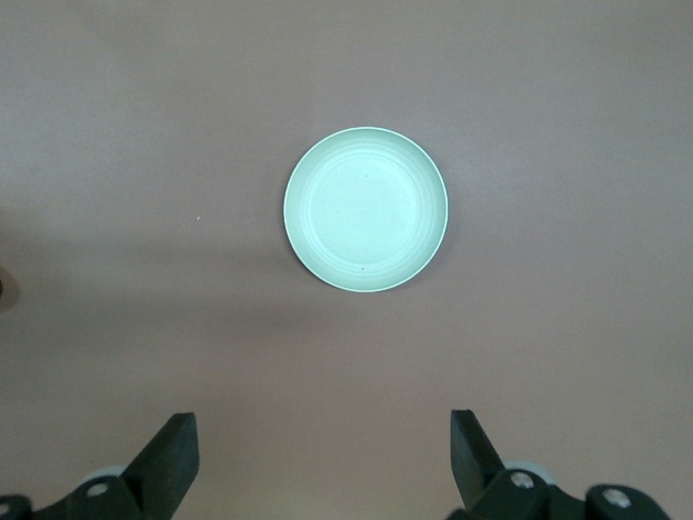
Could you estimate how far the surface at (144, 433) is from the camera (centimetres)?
66.6
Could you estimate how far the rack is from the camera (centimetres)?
Not found
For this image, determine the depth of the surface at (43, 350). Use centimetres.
65.0
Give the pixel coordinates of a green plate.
(367, 209)
